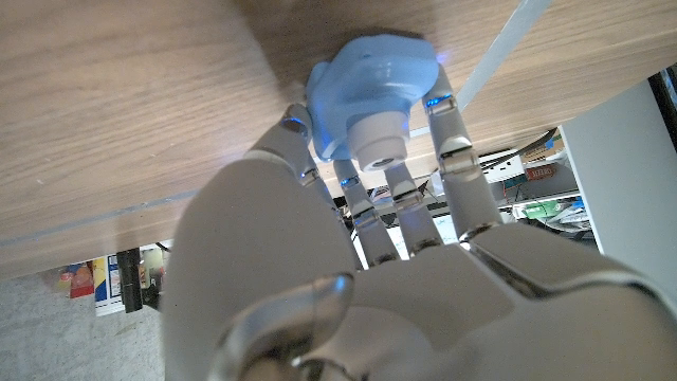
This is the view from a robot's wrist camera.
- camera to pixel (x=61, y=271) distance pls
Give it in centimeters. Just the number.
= 78.7
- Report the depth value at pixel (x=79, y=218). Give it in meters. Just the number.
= 0.263
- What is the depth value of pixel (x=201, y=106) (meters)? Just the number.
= 0.129
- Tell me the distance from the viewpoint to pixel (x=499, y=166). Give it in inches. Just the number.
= 16.5
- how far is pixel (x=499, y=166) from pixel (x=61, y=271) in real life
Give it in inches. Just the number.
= 51.3
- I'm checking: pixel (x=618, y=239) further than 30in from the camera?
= yes
